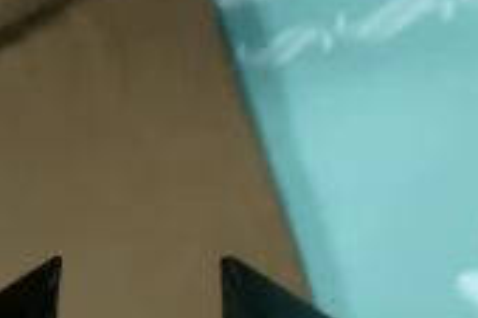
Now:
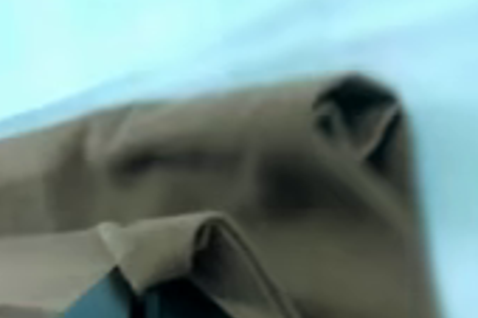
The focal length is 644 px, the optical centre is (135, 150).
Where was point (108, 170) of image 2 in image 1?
out of view
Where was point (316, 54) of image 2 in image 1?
out of view
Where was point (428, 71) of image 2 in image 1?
out of view
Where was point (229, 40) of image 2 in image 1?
out of view
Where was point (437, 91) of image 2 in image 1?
out of view
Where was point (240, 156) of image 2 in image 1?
out of view
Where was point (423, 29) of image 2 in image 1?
out of view
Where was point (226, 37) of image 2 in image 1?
out of view
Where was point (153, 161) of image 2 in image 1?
out of view
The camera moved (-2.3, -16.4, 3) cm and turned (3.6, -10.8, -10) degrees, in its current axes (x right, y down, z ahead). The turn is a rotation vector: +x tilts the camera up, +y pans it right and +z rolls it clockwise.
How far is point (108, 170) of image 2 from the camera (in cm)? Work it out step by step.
Match in image 1: out of view, so can't triangulate
Depth ≈ 25.5 cm
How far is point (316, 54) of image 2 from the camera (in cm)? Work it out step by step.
Match in image 1: out of view, so can't triangulate
Depth ≈ 18.4 cm
